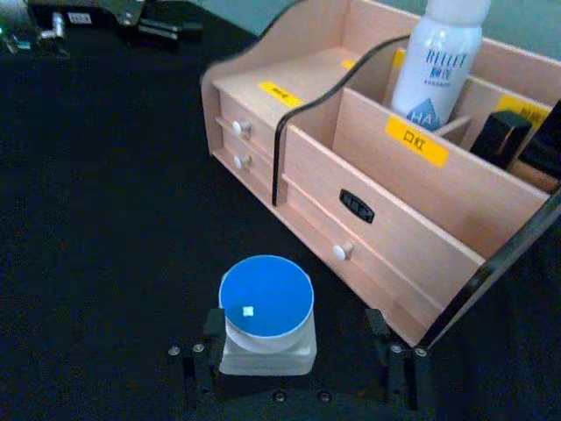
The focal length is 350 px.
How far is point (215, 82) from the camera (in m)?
0.319
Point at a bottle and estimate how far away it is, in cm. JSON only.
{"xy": [447, 39], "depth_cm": 21.1}
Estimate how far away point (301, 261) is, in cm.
28.3
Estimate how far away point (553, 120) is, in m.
0.188
